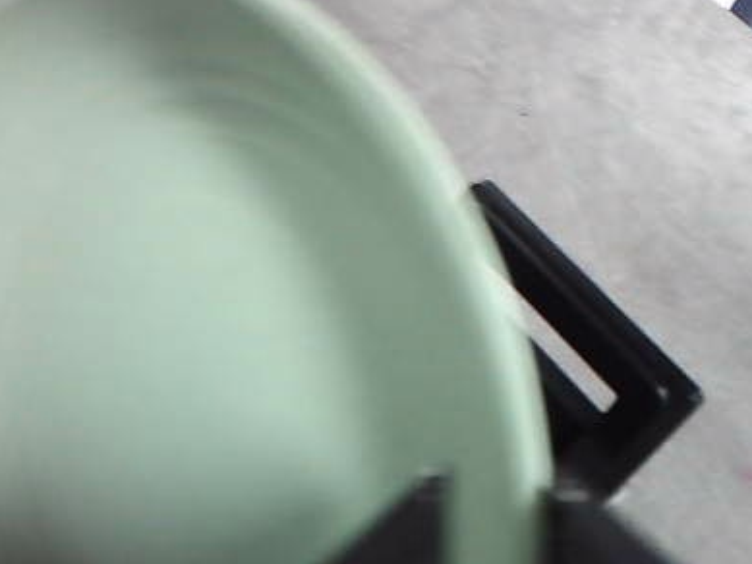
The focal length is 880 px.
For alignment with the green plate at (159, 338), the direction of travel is left.
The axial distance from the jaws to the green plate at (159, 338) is 4.0 cm.
